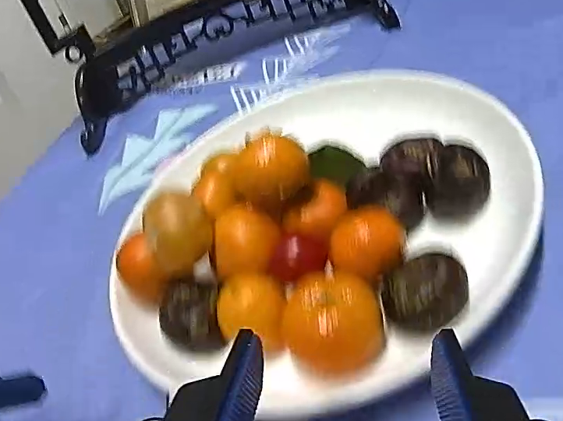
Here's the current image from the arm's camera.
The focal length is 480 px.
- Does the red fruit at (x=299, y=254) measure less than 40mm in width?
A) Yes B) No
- A)
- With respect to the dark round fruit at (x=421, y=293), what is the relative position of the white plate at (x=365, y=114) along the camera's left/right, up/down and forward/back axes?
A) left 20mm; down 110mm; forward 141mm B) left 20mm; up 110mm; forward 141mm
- B)
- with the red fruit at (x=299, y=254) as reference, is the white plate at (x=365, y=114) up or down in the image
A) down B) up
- B)
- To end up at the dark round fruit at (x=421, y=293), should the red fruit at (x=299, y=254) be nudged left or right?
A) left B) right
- B)
